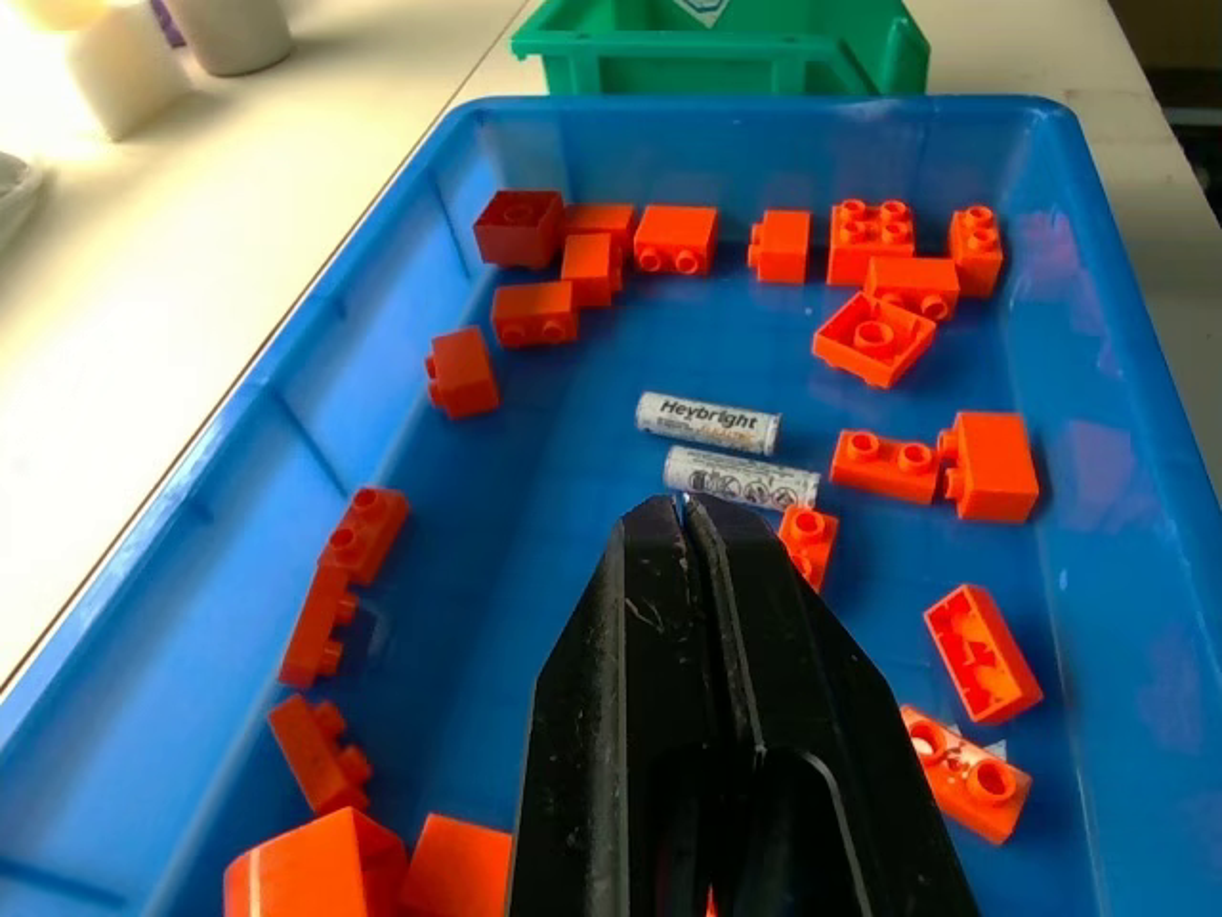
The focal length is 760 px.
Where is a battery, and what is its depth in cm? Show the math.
Location: (680, 419)
Edges: (636, 410), (777, 436)
Size in pixels = √((777 - 636)² + (436 - 410)²) = 143 px
Physical size ≈ 4.5 cm
Depth = focal length × physical size / size in pixels = 760 × 4.5 / 143 = 23.9 cm
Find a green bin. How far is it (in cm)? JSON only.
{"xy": [600, 46], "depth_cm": 30.0}
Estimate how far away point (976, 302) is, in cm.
27.2
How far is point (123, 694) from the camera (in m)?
0.166
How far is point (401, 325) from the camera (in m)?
0.263
